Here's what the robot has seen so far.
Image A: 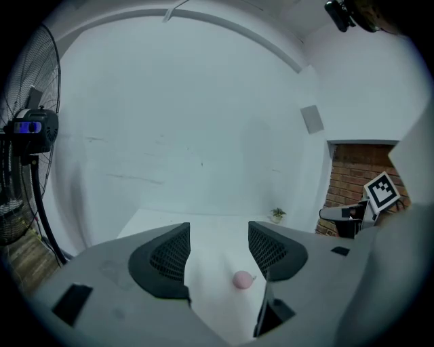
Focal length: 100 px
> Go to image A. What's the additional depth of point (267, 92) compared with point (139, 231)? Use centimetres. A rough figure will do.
24cm
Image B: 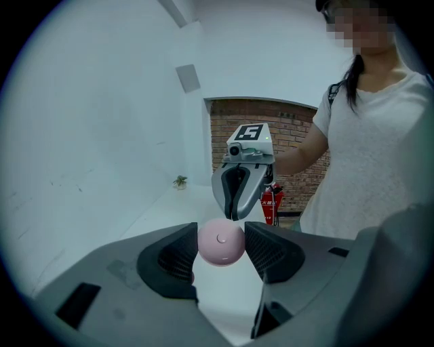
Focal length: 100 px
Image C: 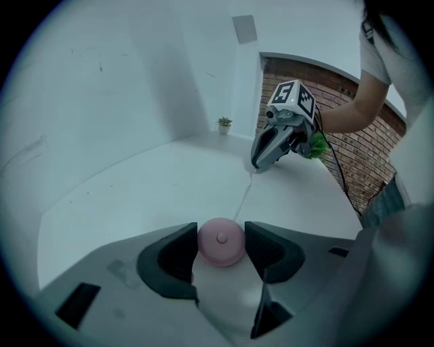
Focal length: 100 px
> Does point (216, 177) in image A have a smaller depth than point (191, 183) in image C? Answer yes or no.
no
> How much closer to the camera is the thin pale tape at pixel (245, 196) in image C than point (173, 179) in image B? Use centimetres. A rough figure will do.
54cm
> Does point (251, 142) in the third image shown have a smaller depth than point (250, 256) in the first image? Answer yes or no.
no
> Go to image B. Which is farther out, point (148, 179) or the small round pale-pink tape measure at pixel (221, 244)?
point (148, 179)
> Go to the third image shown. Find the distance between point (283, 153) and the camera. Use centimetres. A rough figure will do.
18cm
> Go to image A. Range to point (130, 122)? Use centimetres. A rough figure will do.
32cm
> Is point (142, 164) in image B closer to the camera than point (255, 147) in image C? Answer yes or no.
no
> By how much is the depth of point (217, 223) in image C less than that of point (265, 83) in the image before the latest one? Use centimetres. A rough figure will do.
52cm
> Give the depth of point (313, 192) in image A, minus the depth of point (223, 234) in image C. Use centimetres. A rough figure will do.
51cm
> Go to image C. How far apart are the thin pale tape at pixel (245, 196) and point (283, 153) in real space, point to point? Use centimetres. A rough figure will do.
12cm
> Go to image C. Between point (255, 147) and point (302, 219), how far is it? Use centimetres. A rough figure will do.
16cm
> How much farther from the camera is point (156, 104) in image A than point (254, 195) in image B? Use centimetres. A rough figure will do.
22cm
